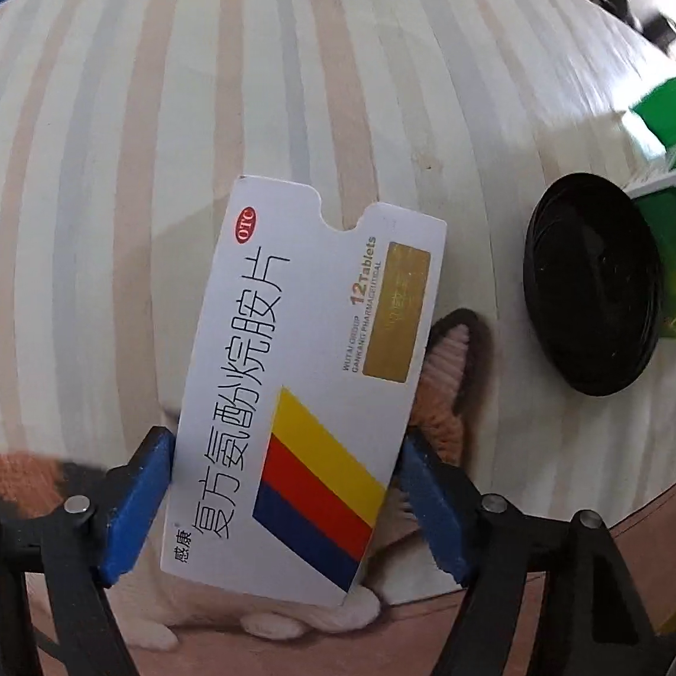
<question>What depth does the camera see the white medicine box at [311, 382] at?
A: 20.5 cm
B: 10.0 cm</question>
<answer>B</answer>
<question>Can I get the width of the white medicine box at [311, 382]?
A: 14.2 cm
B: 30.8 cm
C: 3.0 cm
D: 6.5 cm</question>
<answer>D</answer>
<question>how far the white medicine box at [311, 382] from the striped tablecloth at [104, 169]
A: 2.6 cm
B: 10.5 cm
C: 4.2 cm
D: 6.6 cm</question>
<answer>B</answer>
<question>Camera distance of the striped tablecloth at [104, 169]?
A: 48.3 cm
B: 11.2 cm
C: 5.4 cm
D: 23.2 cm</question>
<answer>B</answer>
